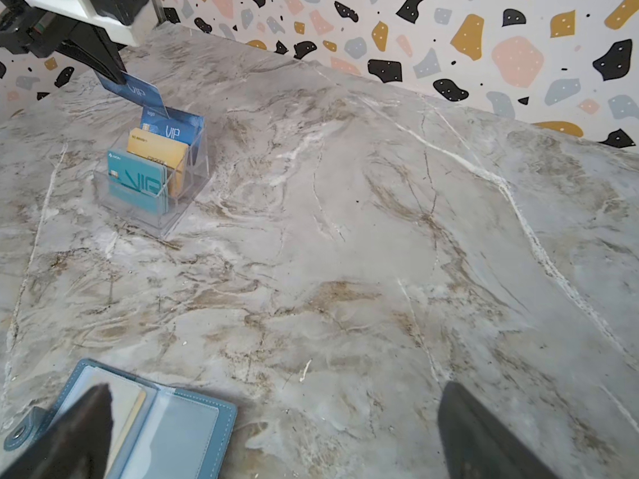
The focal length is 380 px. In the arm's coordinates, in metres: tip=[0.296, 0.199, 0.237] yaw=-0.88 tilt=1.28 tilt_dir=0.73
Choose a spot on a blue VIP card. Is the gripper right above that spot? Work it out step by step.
Blue VIP card: pixel (140, 91)
Where the gripper would land: below the image
Gap right in the image ≈ -0.161 m
Gap up in the image ≈ 0.324 m
Image right, in the arm's axes = (cos(yaw), sin(yaw)) = (cos(-0.88), sin(-0.88)) = (0.637, -0.771)
Image up, in the arm's axes = (-sin(yaw), cos(yaw)) = (0.771, 0.637)
Move = gap right × image right + gap up × image up = -0.161 × (0.637, -0.771) + 0.324 × (0.771, 0.637) = (0.147, 0.331) m
Target = tip + move = (0.296, 0.199) + (0.147, 0.331) = (0.443, 0.530) m
Distance to move = √(0.147² + 0.331²) = 0.362 m
Lined up (within 0.02 m)? 0.362 ≥ 0.02, so no
